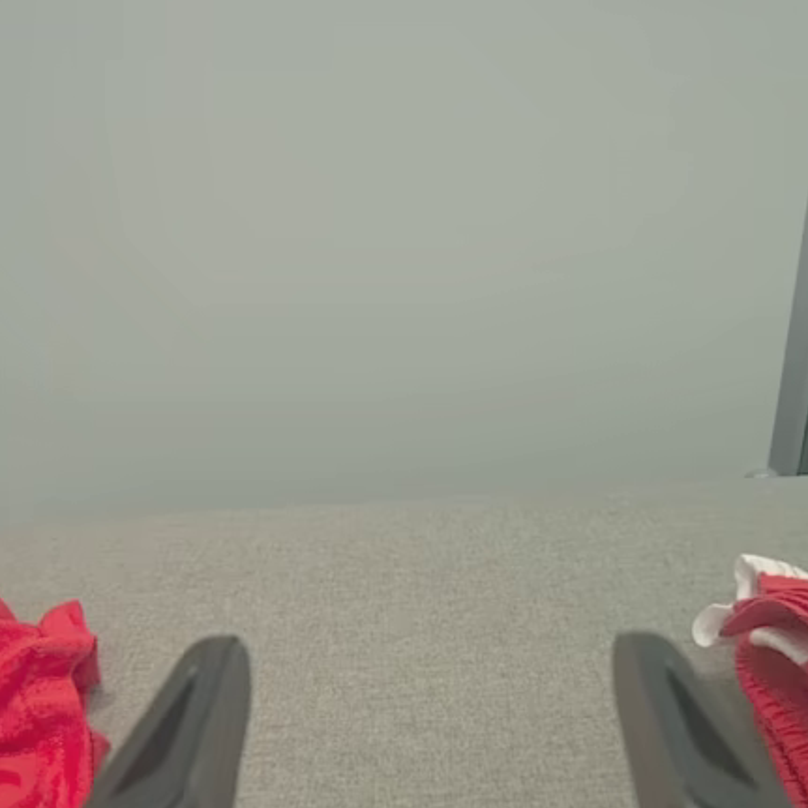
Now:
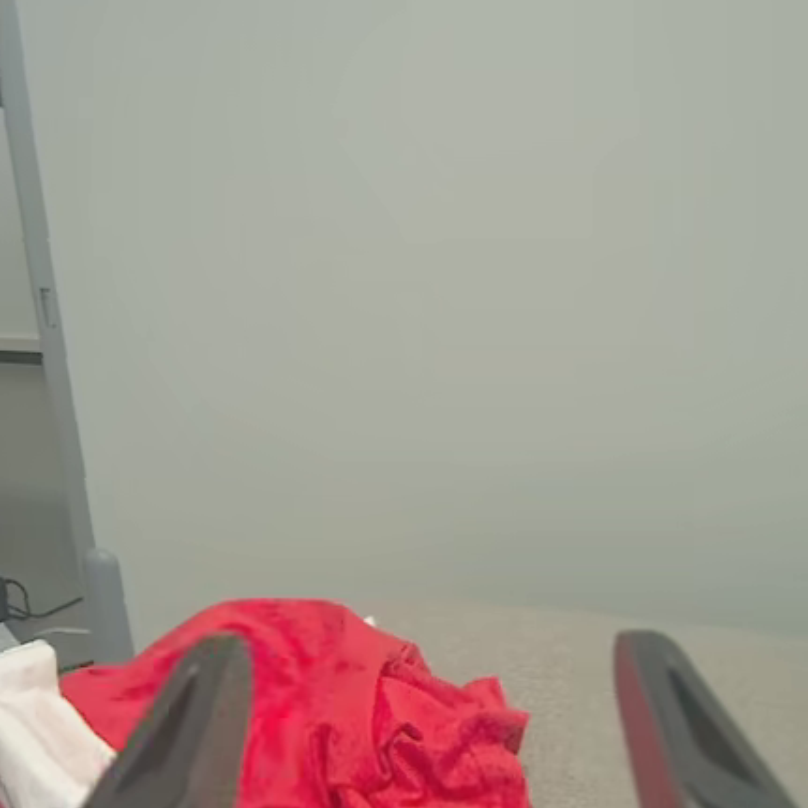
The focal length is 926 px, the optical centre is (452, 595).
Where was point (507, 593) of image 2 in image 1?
[177, 501]
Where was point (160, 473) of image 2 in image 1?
out of view
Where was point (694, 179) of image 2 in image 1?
[271, 12]
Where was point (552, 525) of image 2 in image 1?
[207, 420]
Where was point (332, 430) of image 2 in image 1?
out of view
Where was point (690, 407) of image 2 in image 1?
[323, 271]
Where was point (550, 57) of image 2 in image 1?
out of view
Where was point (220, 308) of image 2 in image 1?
out of view
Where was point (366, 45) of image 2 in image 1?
out of view
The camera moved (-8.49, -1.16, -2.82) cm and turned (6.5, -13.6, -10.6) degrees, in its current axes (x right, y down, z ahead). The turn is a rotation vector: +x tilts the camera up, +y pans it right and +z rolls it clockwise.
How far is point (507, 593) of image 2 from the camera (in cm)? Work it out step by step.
Same point in image 1: (177, 501)
Lens distortion: small
Corrected for the turn = (177, 501) rotated by (-6.5, 13.6, 10.6) degrees = (416, 581)
Disparity in x = 416 - 507 = -91 px
Pixels from centre = 416 - 452 = -36 px
Depth = (focal length * move right - pixels from centre * move ahead) / disparity = (926 * (-8.49) - (-36) * (-2.82)) / (-91) = (-7861.74 - 101.52) / (-91) = -7963.26 / (-91) = 87.5 cm
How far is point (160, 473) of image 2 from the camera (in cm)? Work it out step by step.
Same point in image 1: out of view, so can't triangulate
Depth by eye ≈ 92.1 cm
